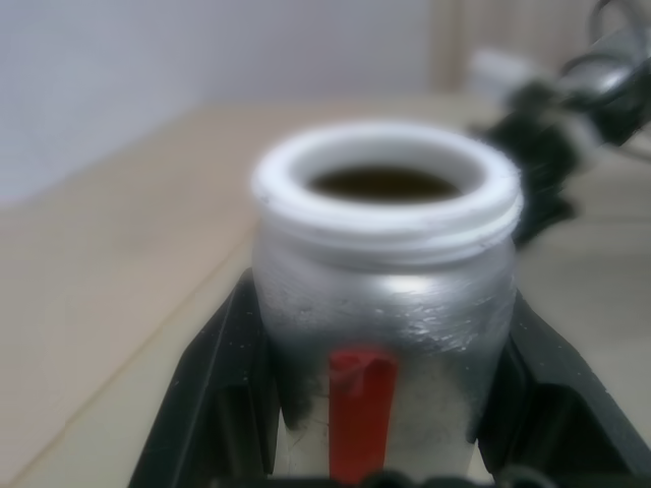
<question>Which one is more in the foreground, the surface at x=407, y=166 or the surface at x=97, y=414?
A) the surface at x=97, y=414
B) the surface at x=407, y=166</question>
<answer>B)</answer>
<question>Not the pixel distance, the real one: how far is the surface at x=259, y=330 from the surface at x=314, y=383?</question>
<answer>0.5 inches</answer>
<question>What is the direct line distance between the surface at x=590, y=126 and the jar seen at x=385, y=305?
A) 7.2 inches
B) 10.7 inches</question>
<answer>B)</answer>
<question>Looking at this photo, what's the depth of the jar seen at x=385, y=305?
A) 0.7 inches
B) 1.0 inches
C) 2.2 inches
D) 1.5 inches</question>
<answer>C)</answer>
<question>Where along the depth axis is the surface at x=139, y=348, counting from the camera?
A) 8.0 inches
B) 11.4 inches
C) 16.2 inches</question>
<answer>B)</answer>
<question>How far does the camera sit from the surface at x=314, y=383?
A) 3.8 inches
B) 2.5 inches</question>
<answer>B)</answer>
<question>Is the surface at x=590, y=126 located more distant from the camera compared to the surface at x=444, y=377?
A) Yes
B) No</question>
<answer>A)</answer>
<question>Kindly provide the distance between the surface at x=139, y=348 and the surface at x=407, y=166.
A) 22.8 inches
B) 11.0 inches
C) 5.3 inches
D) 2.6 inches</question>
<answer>B)</answer>
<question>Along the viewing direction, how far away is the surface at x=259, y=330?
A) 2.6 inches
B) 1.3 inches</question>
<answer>A)</answer>
